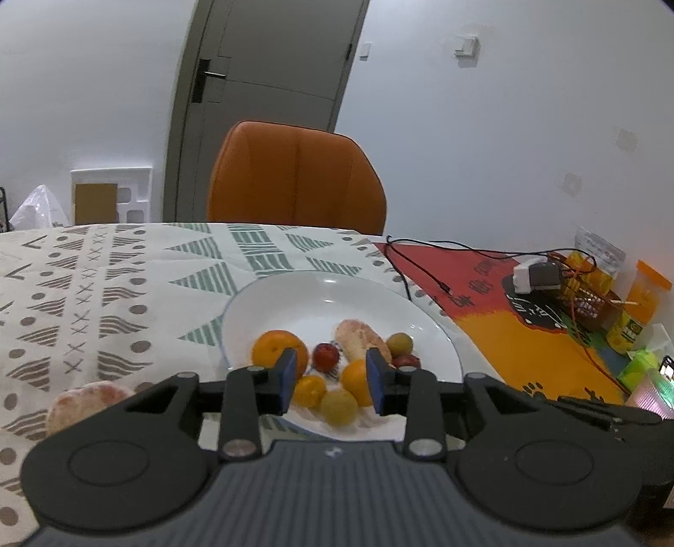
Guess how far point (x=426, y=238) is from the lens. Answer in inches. 44 inches
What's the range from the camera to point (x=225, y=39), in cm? 116 centimetres
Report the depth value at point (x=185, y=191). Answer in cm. 148 centimetres
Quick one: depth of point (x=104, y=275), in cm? 28 centimetres
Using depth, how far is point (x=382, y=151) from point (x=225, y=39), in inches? 38 inches
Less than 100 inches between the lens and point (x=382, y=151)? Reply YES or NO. YES
